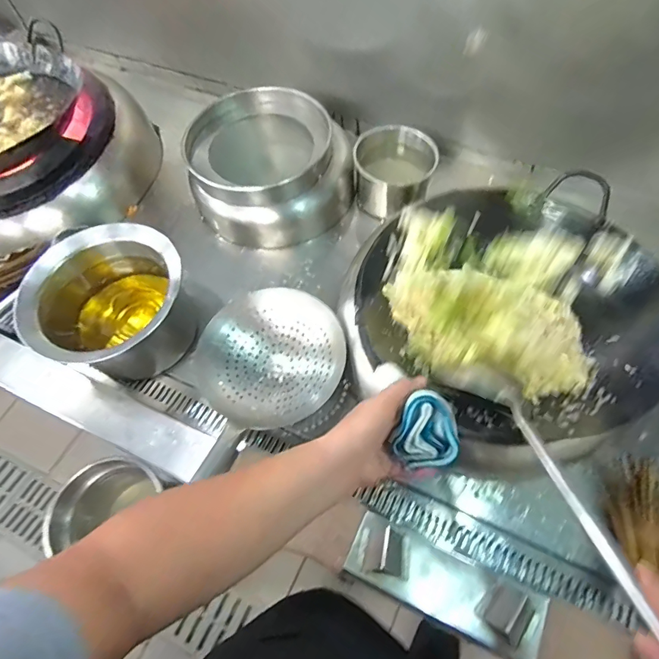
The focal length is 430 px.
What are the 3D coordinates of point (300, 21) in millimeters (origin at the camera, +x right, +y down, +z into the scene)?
(-74, -811, 1153)

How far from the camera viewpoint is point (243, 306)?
31.24 inches

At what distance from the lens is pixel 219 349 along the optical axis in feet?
2.54

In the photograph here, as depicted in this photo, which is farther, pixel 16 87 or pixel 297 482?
pixel 16 87

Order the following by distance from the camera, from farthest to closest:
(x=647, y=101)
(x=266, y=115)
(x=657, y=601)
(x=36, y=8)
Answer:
(x=36, y=8), (x=266, y=115), (x=647, y=101), (x=657, y=601)

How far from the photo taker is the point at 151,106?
4.257ft

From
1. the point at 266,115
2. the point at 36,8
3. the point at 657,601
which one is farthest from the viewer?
the point at 36,8

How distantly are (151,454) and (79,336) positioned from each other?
0.27 meters

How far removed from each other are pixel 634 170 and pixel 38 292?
3.697ft

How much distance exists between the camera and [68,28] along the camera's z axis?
52.84 inches

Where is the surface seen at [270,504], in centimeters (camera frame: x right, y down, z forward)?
(-5.3, 15.9, 38.8)

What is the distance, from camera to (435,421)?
45.8cm

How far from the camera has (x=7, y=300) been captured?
2.729 feet

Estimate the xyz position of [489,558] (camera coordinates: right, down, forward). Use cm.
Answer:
(24.7, 35.2, 64.0)

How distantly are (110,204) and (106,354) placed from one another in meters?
0.46

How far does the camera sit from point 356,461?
434mm

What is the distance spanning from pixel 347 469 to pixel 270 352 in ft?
1.32

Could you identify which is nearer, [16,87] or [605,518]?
[605,518]

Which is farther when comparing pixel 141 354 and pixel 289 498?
pixel 141 354

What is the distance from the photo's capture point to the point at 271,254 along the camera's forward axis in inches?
37.57

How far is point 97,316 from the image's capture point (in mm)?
811

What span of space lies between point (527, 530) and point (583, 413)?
235 millimetres

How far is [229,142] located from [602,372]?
2.895ft
